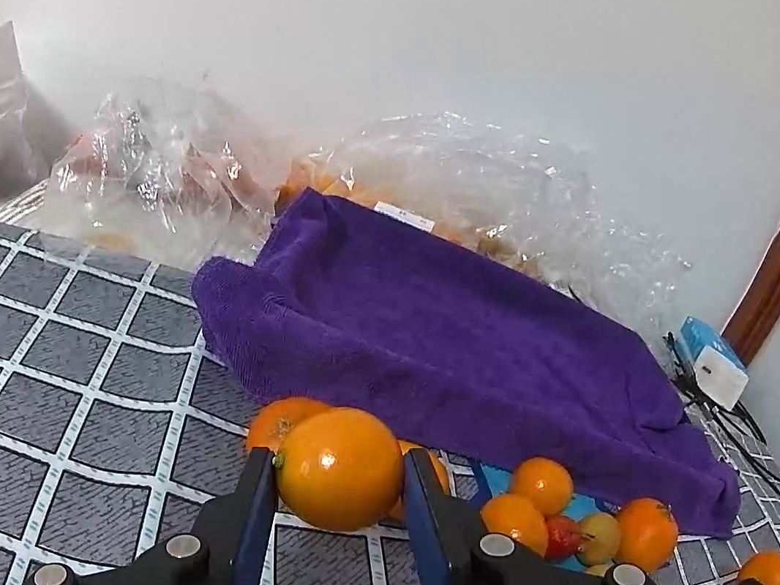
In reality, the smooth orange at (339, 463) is 3.1 cm wide.
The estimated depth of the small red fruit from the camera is 17.7 cm.
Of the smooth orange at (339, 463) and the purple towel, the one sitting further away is the purple towel.
